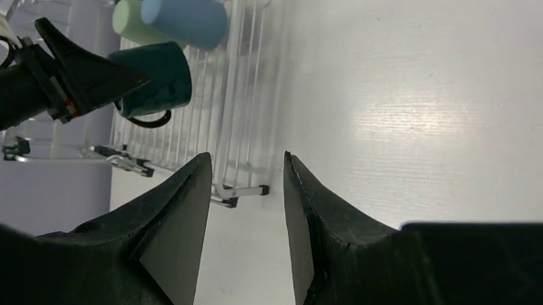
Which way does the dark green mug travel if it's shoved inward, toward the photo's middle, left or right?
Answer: right
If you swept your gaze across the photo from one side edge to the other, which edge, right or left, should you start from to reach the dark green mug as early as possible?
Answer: left
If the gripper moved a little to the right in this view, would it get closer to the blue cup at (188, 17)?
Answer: no
